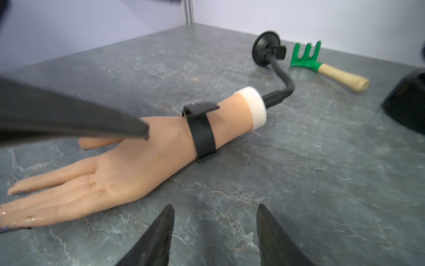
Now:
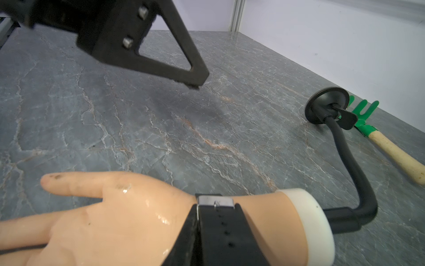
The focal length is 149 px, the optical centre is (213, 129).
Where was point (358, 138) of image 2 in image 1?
[311, 75]
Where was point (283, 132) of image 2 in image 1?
hidden
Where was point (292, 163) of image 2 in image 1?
hidden
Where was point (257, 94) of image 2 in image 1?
[221, 68]
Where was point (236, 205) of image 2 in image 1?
moved
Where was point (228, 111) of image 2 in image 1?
[199, 88]
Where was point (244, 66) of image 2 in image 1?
[205, 50]
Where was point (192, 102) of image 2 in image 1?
[165, 90]
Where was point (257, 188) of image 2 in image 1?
hidden
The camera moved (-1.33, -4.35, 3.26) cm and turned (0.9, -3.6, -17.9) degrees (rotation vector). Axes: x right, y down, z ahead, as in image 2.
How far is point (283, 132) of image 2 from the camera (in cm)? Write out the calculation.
Same point in image 1: hidden, so can't triangulate
Estimated depth ≈ 24.0 cm
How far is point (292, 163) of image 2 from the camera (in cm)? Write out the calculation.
Same point in image 1: hidden, so can't triangulate
Estimated depth ≈ 20.0 cm
